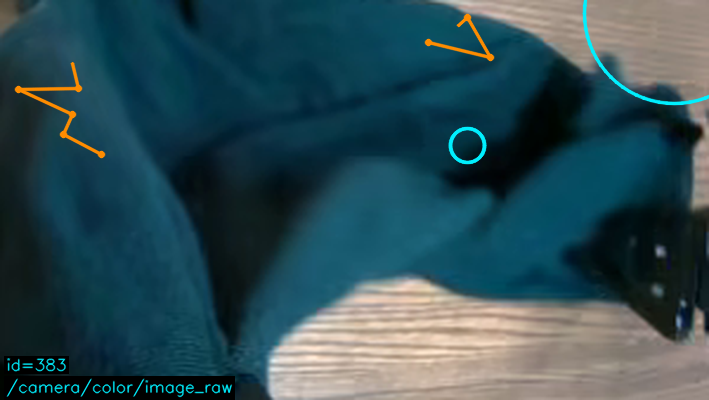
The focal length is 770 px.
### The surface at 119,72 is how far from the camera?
34.7cm

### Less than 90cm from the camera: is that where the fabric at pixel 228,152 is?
Yes

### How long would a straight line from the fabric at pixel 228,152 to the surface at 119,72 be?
6.8cm

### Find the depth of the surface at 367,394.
45.1cm

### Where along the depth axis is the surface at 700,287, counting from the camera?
42.7cm

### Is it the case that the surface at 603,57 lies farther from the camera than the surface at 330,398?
Yes

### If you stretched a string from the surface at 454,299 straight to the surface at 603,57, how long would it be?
18.7cm

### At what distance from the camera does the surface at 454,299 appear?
47.8cm

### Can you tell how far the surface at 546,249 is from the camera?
46.9cm

